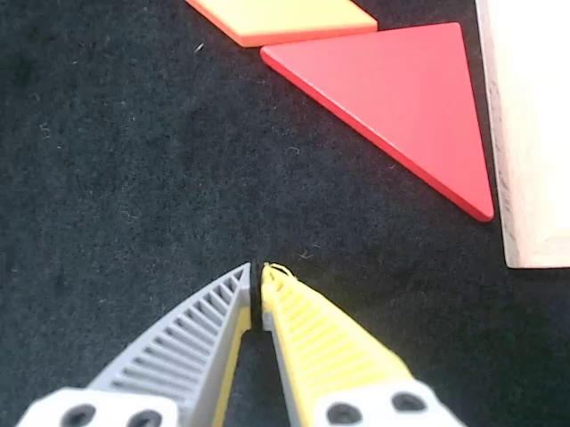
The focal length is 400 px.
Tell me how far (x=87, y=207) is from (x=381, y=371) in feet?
0.370

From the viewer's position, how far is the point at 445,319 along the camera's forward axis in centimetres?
13.2

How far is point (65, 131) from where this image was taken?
14.8 cm

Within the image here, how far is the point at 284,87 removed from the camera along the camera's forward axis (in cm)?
14.5

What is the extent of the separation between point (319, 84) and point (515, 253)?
0.084 meters

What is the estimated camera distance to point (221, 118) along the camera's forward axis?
14.5cm

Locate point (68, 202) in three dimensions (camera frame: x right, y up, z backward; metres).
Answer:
(-0.074, 0.002, -0.145)

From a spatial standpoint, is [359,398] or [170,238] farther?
[170,238]

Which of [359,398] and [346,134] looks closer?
[359,398]

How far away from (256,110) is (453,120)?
6.6cm

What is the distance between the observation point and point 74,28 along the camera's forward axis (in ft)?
0.504

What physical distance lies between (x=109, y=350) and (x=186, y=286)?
0.110 feet

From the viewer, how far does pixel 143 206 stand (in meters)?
0.143

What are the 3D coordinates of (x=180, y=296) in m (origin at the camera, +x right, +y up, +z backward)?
(-0.032, -0.030, -0.138)

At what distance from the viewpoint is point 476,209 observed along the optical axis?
0.131 m

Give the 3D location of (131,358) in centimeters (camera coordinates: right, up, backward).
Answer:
(-3.1, -3.2, -8.6)

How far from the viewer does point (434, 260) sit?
0.442ft

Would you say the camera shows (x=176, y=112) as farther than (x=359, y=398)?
Yes

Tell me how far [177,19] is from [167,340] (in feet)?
0.384

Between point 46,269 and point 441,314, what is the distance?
5.32 inches

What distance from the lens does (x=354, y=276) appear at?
13.6 cm
